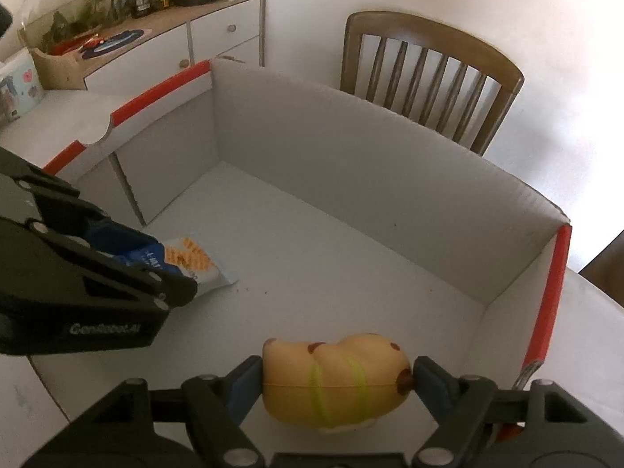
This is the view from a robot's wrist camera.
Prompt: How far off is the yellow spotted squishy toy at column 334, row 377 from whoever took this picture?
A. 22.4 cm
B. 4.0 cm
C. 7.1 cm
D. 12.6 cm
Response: D

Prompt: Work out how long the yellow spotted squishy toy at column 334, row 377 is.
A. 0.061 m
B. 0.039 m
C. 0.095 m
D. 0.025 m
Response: A

